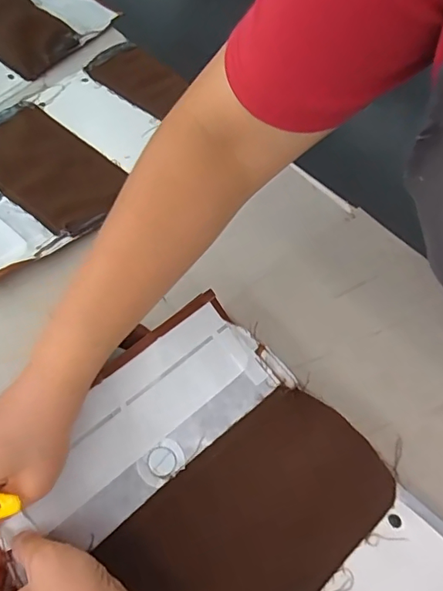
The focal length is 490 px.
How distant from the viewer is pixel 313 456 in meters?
0.384

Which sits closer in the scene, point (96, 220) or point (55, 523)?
point (55, 523)

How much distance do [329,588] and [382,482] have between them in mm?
85

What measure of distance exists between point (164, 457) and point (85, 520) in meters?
0.071

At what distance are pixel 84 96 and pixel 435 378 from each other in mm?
537

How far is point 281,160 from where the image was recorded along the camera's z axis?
1.098ft

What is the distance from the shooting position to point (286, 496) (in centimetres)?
36.8

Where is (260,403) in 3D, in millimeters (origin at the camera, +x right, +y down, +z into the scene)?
(29, 85, 391)

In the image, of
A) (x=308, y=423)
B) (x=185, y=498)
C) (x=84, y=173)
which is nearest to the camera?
(x=185, y=498)

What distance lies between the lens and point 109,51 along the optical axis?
0.689 m

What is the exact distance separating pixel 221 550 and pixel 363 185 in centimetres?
46.2

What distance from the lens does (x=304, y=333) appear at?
47.2 centimetres

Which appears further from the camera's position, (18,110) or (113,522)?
(18,110)

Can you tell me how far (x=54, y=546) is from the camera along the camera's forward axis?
0.865 feet

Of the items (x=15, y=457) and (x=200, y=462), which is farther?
(x=200, y=462)

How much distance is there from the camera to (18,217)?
0.504 meters

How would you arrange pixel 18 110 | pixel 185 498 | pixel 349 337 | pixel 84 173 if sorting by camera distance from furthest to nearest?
1. pixel 18 110
2. pixel 84 173
3. pixel 349 337
4. pixel 185 498

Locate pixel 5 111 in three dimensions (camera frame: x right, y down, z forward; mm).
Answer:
(-287, -246, 614)

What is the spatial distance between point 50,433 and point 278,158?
0.230 metres

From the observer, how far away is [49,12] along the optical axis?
0.725 m

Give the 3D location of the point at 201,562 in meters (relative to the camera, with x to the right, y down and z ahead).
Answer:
(-0.015, 0.182, 0.334)

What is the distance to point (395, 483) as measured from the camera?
1.262ft
